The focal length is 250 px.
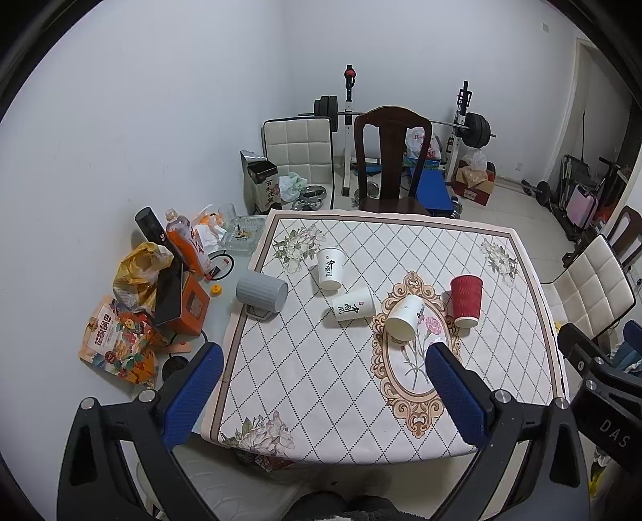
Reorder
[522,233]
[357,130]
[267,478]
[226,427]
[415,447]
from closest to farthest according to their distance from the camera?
[415,447] < [226,427] < [267,478] < [357,130] < [522,233]

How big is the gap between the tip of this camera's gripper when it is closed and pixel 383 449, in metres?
0.401

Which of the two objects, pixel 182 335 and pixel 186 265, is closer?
pixel 182 335

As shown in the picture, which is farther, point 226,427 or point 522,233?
point 522,233

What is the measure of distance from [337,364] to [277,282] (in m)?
0.218

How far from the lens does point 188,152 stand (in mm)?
665

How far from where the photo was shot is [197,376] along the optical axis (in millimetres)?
89

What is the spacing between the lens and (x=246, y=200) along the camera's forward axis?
118.2 centimetres

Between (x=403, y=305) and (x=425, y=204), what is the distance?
51.11 inches

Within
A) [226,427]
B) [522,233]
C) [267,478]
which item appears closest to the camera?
[226,427]

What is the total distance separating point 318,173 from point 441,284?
1058 millimetres

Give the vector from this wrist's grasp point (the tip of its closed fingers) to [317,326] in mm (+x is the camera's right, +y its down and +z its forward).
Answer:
(-11, 87, 415)

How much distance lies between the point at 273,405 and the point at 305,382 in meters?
0.082

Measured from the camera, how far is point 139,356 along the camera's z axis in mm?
421

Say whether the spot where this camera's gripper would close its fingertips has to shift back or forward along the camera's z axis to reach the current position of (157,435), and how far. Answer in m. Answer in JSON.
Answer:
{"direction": "back", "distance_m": 0.080}

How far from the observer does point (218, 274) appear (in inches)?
25.84

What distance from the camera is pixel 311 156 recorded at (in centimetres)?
131.5

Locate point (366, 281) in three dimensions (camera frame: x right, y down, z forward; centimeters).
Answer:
(11.0, 2.6, 61.1)

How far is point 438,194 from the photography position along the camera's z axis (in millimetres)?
1629

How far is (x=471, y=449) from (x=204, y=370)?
53.7 cm

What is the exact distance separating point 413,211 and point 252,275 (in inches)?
42.06

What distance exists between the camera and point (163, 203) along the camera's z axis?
1.953ft

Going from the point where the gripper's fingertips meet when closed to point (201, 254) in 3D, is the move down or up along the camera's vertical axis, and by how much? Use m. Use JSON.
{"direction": "up", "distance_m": 0.082}

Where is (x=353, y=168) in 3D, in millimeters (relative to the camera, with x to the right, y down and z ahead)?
(309, -1035, 2318)

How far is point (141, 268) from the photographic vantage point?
1.537 ft

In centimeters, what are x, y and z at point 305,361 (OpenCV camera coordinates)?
(-3.6, 18.9, 49.6)

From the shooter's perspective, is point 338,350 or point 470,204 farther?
point 470,204
